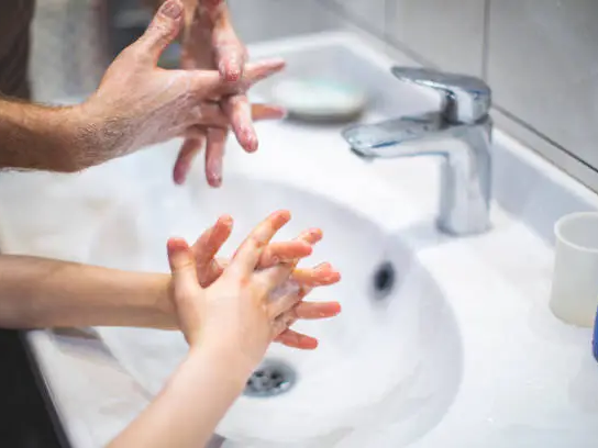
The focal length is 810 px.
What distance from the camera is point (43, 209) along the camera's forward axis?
35.8 inches

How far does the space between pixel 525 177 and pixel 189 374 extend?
437mm

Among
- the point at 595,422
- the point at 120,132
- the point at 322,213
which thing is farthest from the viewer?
the point at 322,213

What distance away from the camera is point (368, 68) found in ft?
3.69

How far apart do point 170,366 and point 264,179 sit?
0.27 meters

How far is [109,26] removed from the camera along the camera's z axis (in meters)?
1.50

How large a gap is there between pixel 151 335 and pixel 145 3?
80 centimetres

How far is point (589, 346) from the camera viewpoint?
2.22ft

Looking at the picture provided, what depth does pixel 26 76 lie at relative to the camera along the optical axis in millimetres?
1148

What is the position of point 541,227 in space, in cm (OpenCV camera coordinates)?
(25, 0, 83)

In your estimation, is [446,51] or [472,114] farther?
[446,51]

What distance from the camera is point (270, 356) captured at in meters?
0.89

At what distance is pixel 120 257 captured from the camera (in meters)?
0.92

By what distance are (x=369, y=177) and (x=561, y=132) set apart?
243mm

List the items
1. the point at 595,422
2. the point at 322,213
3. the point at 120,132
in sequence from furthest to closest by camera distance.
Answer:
the point at 322,213 → the point at 120,132 → the point at 595,422

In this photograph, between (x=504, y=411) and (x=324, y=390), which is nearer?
(x=504, y=411)

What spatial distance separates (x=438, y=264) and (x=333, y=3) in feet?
1.93

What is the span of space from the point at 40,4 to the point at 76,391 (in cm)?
97

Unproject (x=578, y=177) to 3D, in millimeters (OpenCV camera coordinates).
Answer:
(276, -46, 796)

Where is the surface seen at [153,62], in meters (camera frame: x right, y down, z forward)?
(-0.14, -0.15, 0.77)

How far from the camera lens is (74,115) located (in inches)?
29.2

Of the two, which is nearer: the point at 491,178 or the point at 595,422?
the point at 595,422

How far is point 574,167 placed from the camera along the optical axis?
799 millimetres
